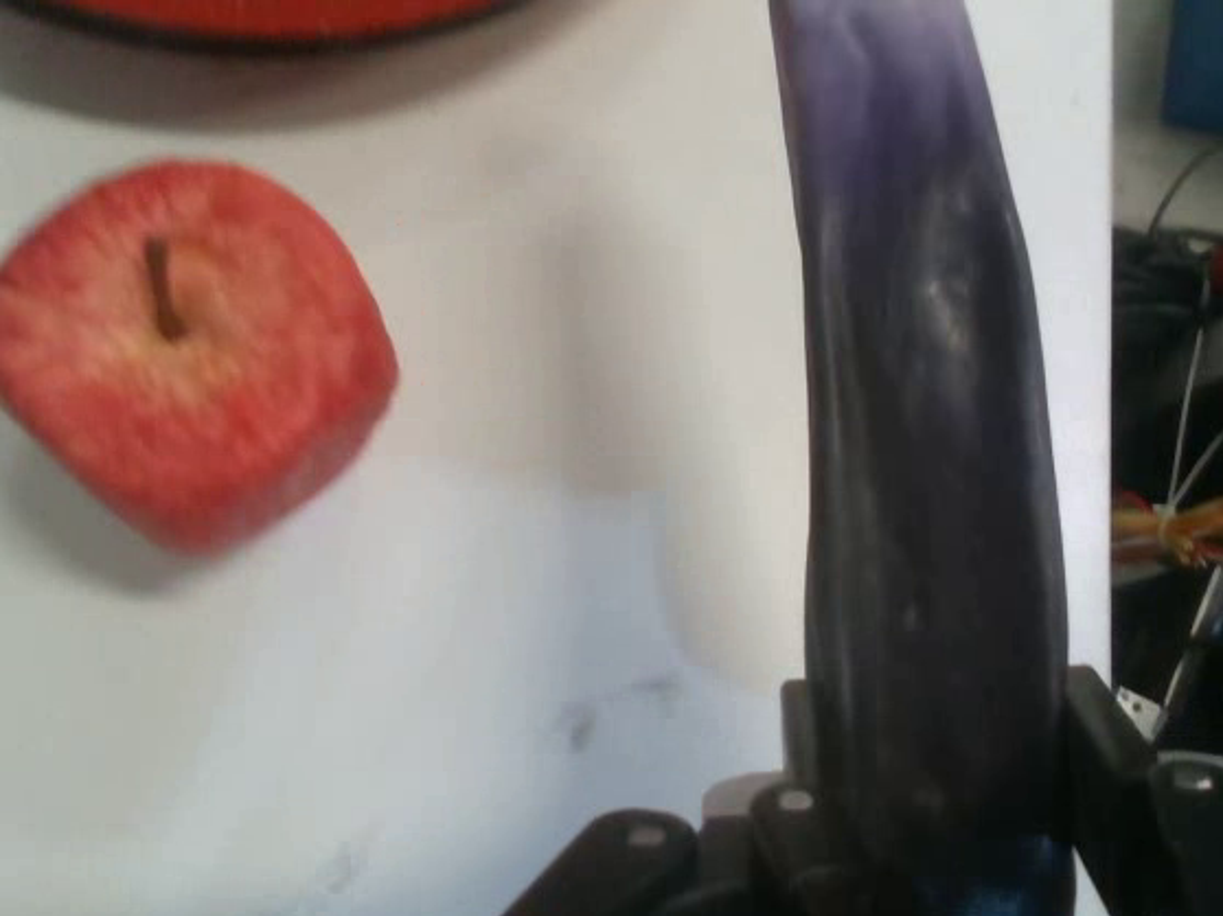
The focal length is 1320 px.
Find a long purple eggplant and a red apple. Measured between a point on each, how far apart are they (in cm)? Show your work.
Long purple eggplant: pixel (936, 597), depth ~ 16.3 cm
Red apple: pixel (198, 356), depth ~ 23.6 cm
Difference across the image ~ 12.4 cm
Depth difference = 23.6 - 16.3 = 7.3 cm
Straight-line distance = sqrt(difference across the image**2 + depth difference**2) = sqrt(12.4**2 + 7.3**2) = 14.4 cm
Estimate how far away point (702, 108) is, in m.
0.322
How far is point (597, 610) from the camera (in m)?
0.300
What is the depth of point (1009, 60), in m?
0.341
